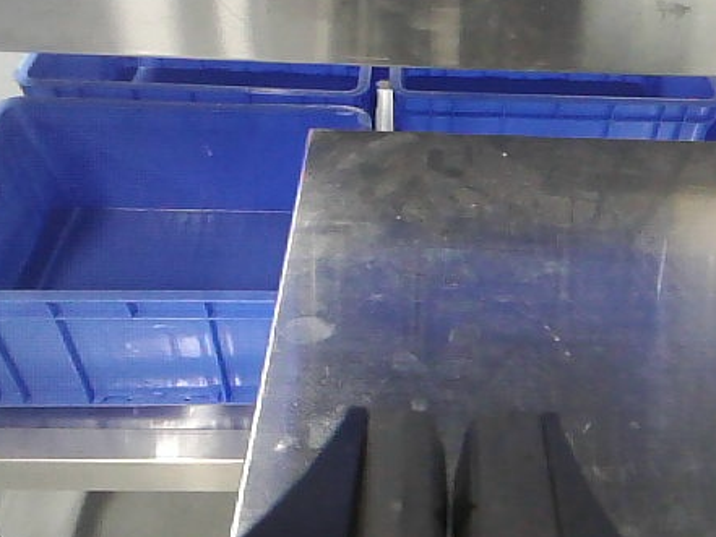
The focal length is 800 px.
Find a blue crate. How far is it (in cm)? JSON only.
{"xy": [109, 236], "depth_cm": 97.9}
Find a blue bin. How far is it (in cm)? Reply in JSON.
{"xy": [54, 75], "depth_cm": 95.5}
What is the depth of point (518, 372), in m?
0.369
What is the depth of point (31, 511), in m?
1.252
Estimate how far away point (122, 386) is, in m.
0.802
